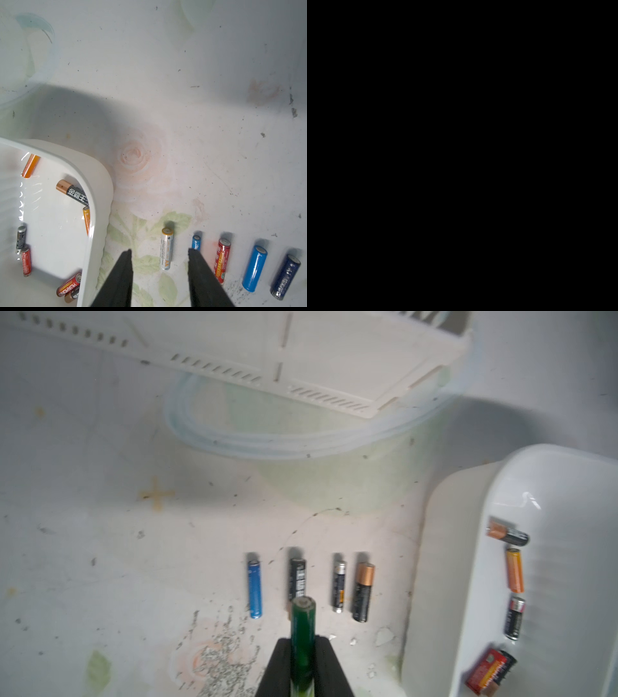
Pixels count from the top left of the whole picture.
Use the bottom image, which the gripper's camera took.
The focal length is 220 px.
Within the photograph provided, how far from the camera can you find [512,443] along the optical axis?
0.219 m

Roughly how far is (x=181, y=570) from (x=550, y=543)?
1.184 feet

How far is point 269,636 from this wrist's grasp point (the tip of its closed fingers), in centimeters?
11.1

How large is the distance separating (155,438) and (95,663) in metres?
0.167

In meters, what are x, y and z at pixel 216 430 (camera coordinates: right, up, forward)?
(-0.066, 0.061, 0.165)

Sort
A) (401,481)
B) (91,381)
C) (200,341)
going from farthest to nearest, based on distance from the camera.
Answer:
(401,481), (91,381), (200,341)

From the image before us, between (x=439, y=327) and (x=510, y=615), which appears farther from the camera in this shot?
(x=510, y=615)

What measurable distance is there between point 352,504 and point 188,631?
0.171 metres

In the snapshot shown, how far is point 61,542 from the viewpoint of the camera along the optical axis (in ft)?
0.503

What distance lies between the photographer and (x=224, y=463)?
0.169 m

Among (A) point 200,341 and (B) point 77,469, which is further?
(B) point 77,469

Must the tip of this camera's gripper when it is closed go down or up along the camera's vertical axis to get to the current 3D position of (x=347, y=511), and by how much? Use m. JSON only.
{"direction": "up", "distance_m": 0.054}

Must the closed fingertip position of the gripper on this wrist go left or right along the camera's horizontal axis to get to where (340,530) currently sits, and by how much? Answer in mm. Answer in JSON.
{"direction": "right", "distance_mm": 34}

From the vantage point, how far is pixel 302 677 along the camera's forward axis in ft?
0.273

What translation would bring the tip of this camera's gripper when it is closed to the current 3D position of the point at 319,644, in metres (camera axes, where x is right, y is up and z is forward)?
(0.006, 0.003, -0.010)

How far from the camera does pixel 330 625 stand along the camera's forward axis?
0.660 ft

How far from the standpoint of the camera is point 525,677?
0.717 feet

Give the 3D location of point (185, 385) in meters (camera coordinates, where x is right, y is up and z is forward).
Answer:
(-0.085, 0.089, 0.157)

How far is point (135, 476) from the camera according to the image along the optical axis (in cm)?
15.8

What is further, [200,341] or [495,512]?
[495,512]

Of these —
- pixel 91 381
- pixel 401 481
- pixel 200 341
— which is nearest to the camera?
pixel 200 341

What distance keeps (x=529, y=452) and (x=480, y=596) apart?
14.8 centimetres

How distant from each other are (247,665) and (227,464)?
0.161m

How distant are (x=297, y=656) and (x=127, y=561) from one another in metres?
0.154

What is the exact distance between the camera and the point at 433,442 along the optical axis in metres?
0.202

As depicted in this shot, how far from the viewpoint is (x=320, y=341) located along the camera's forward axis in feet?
0.344

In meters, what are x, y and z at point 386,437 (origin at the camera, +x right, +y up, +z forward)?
(0.074, 0.065, 0.193)
